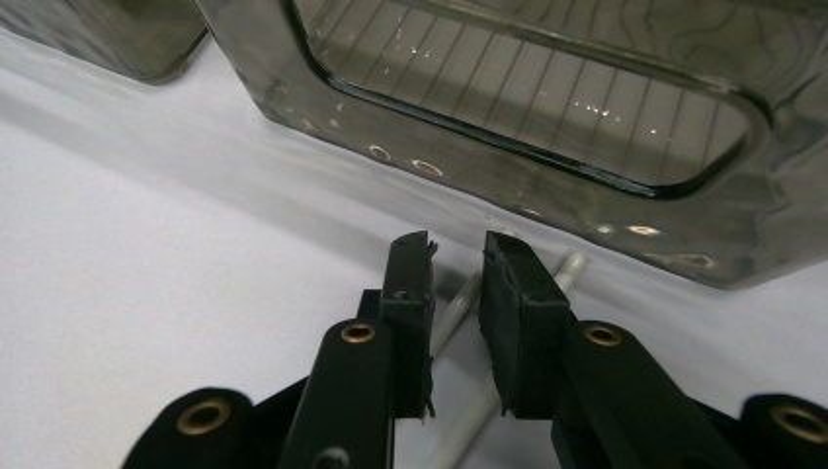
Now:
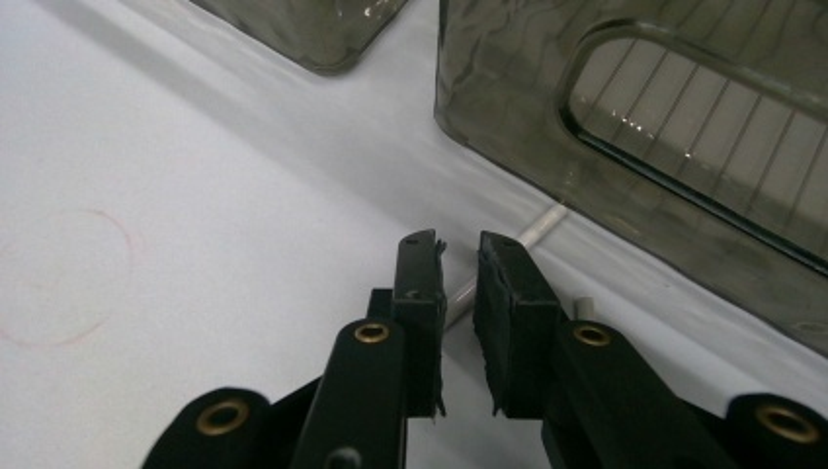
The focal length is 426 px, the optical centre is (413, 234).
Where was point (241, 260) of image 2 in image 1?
[83, 269]
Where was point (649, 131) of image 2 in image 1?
[465, 83]
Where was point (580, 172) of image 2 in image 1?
[370, 125]
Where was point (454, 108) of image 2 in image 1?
[258, 89]
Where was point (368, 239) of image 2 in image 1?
[204, 227]
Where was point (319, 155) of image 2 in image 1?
[155, 158]
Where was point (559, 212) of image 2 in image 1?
[383, 170]
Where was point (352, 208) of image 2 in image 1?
[188, 201]
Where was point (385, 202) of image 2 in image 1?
[219, 190]
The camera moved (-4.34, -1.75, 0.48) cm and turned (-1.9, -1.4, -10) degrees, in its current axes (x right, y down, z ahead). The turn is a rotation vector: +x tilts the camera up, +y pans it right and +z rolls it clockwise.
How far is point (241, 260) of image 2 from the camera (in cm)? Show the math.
Same point in image 1: (83, 269)
Lens distortion: small
Corrected for the turn = (83, 269) rotated by (1.9, 1.4, 10) degrees = (99, 199)
Shift in x = 99 - 241 = -142 px
Pixels from centre = 99 - 413 = -314 px
Depth = (focal length × move right - pixels from centre × move ahead) / shift = (426 × (-4.34) - (-314) × 0.48) / (-142) = (-1848.84 - (-150.72)) / (-142) = -1698.12 / (-142) = 12.0 cm
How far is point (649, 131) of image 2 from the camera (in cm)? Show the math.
Same point in image 1: (465, 83)
Lens distortion: small
Corrected for the turn = (465, 83) rotated by (1.9, 1.4, 10) degrees = (503, 79)
Shift in x = 503 - 649 = -146 px
Pixels from centre = 503 - 413 = 90 px
Depth = (focal length × move right - pixels from centre × move ahead) / shift = (426 × (-4.34) - 90 × 0.48) / (-146) = (-1848.84 - 43.2) / (-146) = -1892.04 / (-146) = 13.0 cm
